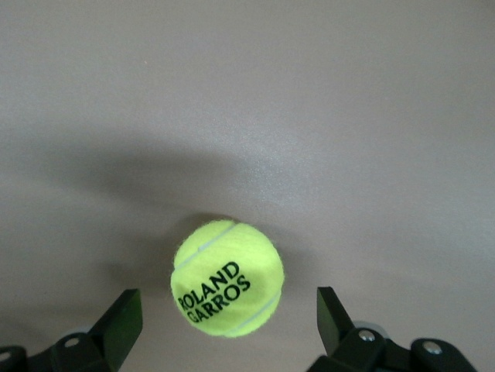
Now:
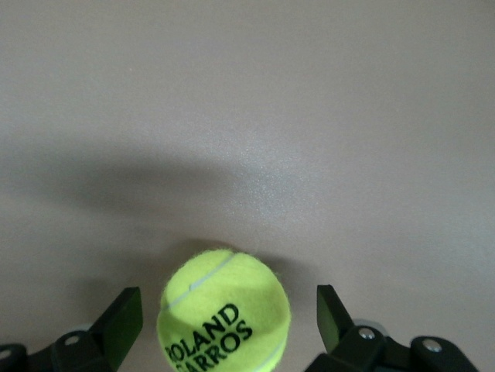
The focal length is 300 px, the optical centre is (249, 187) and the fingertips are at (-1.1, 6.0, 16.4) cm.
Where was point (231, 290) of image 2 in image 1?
[233, 251]
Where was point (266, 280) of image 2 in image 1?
[263, 245]
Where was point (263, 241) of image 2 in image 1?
[262, 215]
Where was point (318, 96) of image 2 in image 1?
[313, 86]
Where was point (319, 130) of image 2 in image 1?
[313, 117]
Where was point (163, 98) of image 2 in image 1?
[174, 87]
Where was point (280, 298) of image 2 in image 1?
[275, 260]
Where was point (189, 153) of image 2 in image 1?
[197, 137]
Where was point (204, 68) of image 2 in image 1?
[210, 61]
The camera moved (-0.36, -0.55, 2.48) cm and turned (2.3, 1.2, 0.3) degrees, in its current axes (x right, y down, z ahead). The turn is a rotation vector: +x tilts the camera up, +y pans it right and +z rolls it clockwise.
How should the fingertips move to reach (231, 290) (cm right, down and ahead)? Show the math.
Match in image 1: (233, 251)
Lens distortion: small
Corrected for the turn = (233, 251) rotated by (-2.3, -1.2, -0.3) degrees = (227, 264)
Parallax in y = 264 - 290 = -26 px
Pixels from centre = 264 - 187 = 77 px
Depth = (focal length * move down - pixels from centre * move ahead) / parallax = (300 * (-0.55) - 77 * 2.48) / (-26) = (-165 - 190.96) / (-26) = -355.96 / (-26) = 13.7 cm
Right of the camera = (x - centre x) * depth / focal length = (231 - 249) * 13.7 / 300 = -0.8 cm
Down from the camera = (y - centre y) * depth / focal length = (290 - 187) * 13.7 / 300 = 4.7 cm
Offset = (right, down, depth) - fingertips = (-0.8, 4.7, 13.7) - (-1.1, 6.0, 16.4) = (0.3, -1.3, -2.7) cm
If I closed now, would that point be between the fingertips? maybe
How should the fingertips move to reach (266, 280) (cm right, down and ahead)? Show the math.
Match in image 1: (263, 245)
Lens distortion: small
Corrected for the turn = (263, 245) rotated by (-2.3, -1.2, -0.3) degrees = (257, 257)
Parallax in y = 257 - 280 = -23 px
Pixels from centre = 257 - 187 = 70 px
Depth = (focal length * move down - pixels from centre * move ahead) / parallax = (300 * (-0.55) - 70 * 2.48) / (-23) = (-165 - 173.6) / (-23) = -338.6 / (-23) = 14.7 cm
Right of the camera = (x - centre x) * depth / focal length = (266 - 249) * 14.7 / 300 = 0.8 cm
Down from the camera = (y - centre y) * depth / focal length = (280 - 187) * 14.7 / 300 = 4.6 cm
Offset = (right, down, depth) - fingertips = (0.8, 4.6, 14.7) - (-1.1, 6.0, 16.4) = (1.9, -1.4, -1.7) cm
If I closed now, would that point be between the fingertips? maybe
